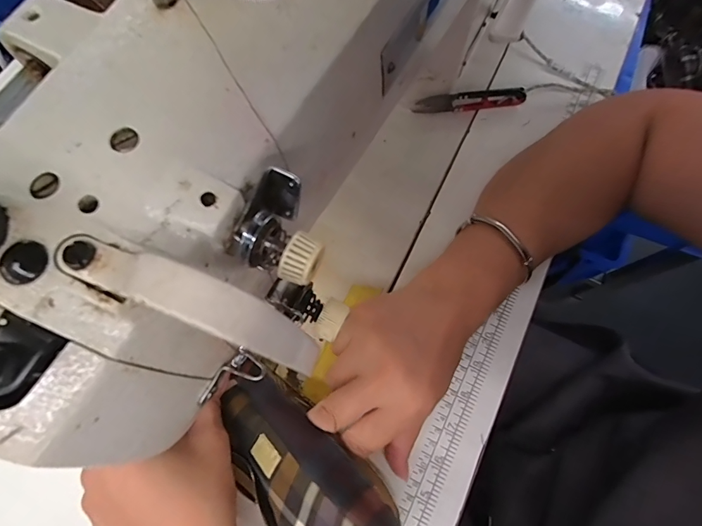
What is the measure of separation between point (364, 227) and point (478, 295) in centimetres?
12.2

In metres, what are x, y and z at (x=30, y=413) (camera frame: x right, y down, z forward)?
(-0.074, 0.035, 0.092)

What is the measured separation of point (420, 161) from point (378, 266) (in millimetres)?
109

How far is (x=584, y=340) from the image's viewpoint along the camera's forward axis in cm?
52.8

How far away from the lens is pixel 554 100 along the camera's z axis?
38.5 centimetres

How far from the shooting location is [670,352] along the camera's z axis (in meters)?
0.982

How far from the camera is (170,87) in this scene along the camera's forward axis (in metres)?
0.117

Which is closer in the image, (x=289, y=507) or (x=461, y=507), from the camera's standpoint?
(x=289, y=507)

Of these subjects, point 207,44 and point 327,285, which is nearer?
point 207,44

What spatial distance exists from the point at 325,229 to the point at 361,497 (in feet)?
0.664

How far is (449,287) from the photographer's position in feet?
0.882

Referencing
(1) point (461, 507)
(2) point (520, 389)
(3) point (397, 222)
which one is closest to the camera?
(1) point (461, 507)

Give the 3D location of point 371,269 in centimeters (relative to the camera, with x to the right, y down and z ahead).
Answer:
(1.8, 0.5, 33.5)

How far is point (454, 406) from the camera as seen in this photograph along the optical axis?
0.996 feet

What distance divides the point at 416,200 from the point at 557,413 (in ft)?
0.950

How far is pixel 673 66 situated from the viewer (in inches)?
21.21

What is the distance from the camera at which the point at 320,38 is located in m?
0.129

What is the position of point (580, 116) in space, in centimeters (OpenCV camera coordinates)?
(18.5, -11.9, 32.0)

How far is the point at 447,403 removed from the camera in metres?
0.304

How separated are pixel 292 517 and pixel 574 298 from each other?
1.042 metres

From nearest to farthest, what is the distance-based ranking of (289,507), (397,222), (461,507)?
(289,507) < (461,507) < (397,222)

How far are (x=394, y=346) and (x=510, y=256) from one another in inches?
4.33

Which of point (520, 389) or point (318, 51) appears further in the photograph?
point (520, 389)
